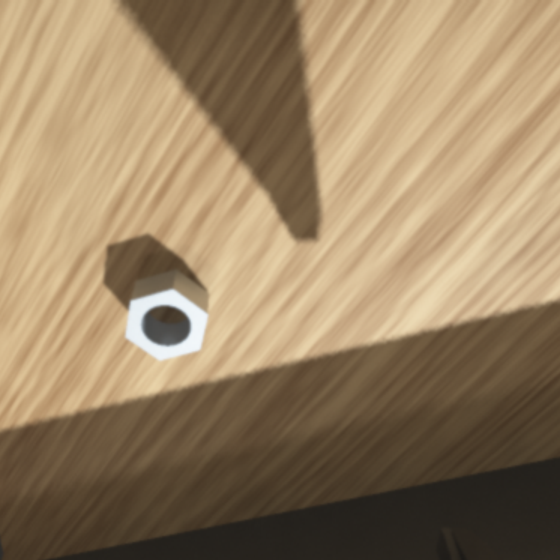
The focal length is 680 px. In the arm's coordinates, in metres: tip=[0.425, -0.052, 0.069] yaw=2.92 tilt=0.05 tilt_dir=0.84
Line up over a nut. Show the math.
Nut: at (165, 334)
Spot straight below the gripper: (226, 384)
Offset right in the image ≈ -0.011 m
Offset up in the image ≈ 0.015 m
Image right, in the arm's axes = (cos(yaw), sin(yaw)) = (cos(2.92), sin(2.92)) = (-0.976, 0.220)
Image up, in the arm's axes = (-sin(yaw), cos(yaw)) = (-0.220, -0.976)
Move = offset right × image right + offset up × image up = -0.011 × (-0.976, 0.220) + 0.015 × (-0.220, -0.976) = (0.007, -0.017) m
Target = tip + move = (0.425, -0.052) + (0.007, -0.017) = (0.432, -0.069) m
Length of the move = √(0.007² + (-0.017)²) = 0.018 m
Already lined up (within 0.02 m)? 0.018 < 0.02, so yes
